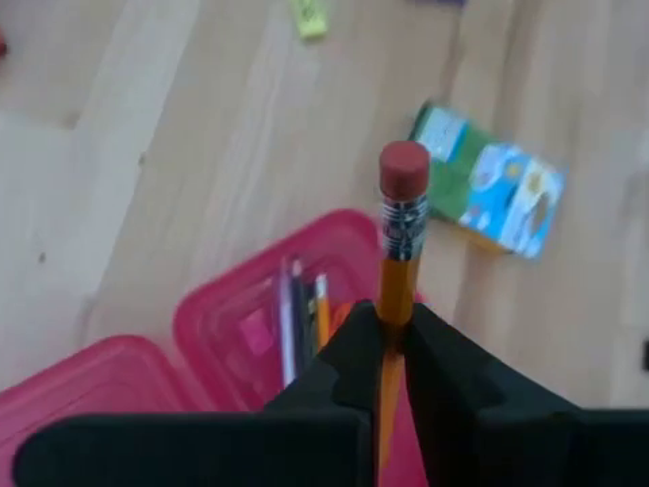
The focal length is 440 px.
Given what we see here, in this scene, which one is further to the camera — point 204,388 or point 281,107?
point 281,107

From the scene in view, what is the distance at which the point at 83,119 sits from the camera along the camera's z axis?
29.5 centimetres

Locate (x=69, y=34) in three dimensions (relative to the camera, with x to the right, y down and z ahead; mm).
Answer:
(-168, -139, 301)

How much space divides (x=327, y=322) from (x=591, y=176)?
0.251m

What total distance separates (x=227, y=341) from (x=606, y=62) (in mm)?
389

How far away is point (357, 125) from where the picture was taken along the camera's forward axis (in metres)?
0.323

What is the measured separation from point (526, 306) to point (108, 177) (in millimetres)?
308

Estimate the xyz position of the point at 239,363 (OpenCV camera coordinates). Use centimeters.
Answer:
(-5.3, 7.6, 28.2)

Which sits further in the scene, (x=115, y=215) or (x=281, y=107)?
(x=281, y=107)

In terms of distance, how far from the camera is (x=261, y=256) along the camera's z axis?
0.965 feet

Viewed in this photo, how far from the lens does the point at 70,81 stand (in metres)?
0.297

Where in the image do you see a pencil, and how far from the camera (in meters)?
(394, 244), 0.081 meters

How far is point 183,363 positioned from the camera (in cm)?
28.1

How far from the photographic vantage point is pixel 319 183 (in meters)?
0.313

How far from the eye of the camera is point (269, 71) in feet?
1.046

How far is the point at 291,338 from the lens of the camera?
282 millimetres

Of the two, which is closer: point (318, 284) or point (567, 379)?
point (318, 284)

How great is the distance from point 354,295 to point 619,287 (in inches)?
8.74
